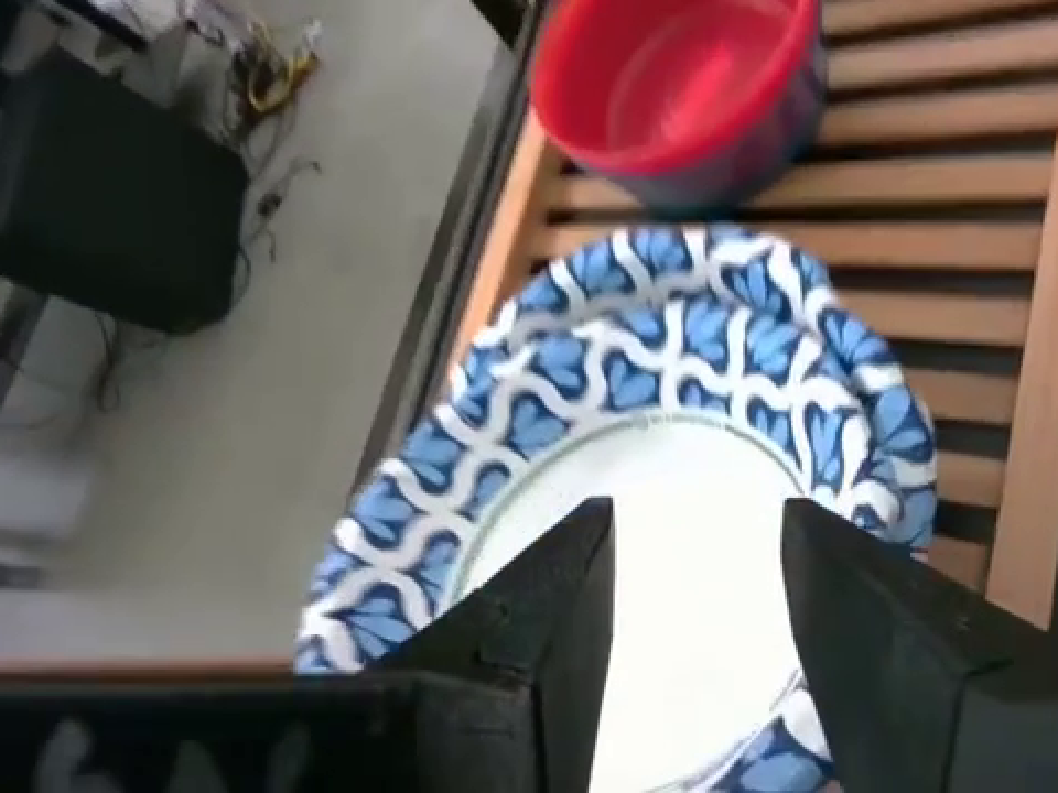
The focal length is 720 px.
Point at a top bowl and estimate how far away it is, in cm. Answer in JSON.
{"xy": [651, 476], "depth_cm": 25.4}
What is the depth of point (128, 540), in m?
2.109
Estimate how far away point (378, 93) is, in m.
2.126
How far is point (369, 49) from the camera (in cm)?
223.3
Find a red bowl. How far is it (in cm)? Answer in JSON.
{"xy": [675, 82], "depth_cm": 31.5}
